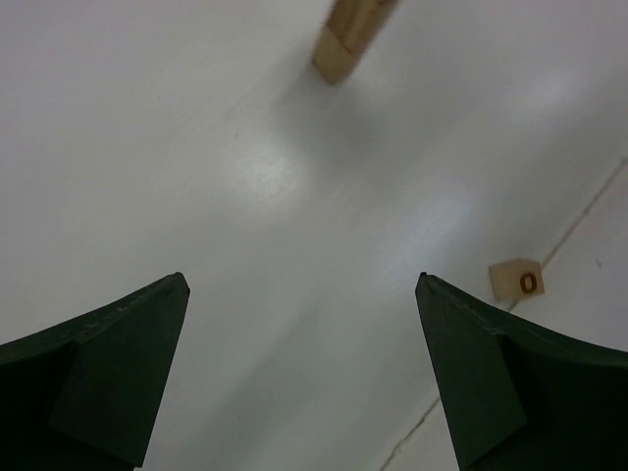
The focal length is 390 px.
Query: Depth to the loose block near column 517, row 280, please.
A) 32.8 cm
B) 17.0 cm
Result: A
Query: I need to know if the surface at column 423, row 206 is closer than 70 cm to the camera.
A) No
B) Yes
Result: B
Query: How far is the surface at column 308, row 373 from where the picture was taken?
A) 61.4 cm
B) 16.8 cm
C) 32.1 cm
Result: C
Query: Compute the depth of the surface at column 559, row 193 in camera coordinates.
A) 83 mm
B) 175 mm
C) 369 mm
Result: C
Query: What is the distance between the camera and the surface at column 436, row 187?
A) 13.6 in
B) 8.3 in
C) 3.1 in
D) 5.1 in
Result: A
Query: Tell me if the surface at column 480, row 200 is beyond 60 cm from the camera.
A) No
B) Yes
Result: A
